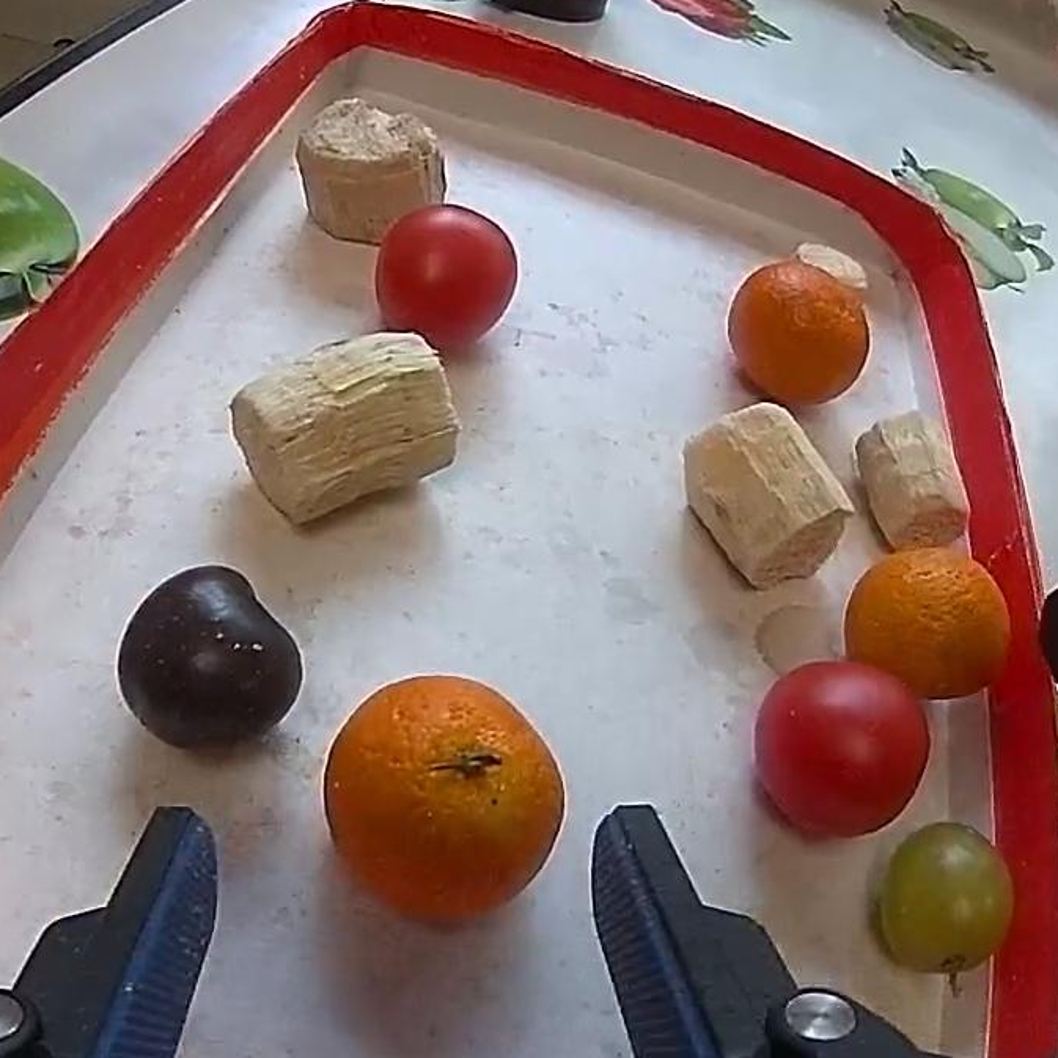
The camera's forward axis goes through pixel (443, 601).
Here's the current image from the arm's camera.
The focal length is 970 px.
Provide the 3D position vector of the dark plum in the camera's frame, axes x forward, y right, z up, in millimetres.
(140, -28, -11)

Identify the green grape and give its position relative to the camera as x, y, z in millimetres, using the axes x forward, y right, z up.
(144, 94, -55)

